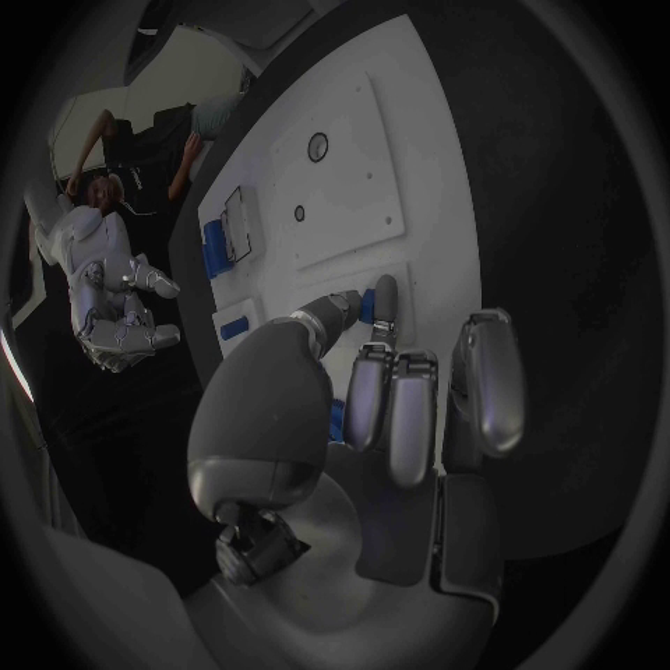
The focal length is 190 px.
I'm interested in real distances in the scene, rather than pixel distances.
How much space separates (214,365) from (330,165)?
43.2cm

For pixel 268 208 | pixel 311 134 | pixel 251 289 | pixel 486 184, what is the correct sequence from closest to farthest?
pixel 486 184, pixel 311 134, pixel 268 208, pixel 251 289

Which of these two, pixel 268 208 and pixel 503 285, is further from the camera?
pixel 268 208

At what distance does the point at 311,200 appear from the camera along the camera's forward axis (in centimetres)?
15.0

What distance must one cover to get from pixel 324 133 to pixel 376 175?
0.059 m

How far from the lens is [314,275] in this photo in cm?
17.9

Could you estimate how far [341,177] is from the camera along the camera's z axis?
0.131m

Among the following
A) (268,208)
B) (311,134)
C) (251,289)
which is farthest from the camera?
(251,289)

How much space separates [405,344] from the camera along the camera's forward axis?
14.3cm

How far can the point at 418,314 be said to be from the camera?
0.459ft

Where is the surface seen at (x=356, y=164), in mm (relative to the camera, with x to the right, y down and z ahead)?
(14, -105, 122)

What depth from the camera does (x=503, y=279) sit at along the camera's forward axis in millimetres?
104

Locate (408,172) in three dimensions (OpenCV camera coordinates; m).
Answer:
(0.051, -0.095, 0.113)

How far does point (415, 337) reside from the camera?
14.2cm

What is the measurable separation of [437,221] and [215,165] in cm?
34.8

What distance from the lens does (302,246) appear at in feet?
0.554

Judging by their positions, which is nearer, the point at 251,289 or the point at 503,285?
the point at 503,285

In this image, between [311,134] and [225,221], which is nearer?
[311,134]

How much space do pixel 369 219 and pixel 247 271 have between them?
177 millimetres

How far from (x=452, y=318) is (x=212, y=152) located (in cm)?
41.0

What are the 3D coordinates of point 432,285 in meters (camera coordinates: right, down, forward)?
(0.069, -0.030, 0.128)

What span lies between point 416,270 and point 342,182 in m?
0.080

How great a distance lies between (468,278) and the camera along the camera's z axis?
11.3cm
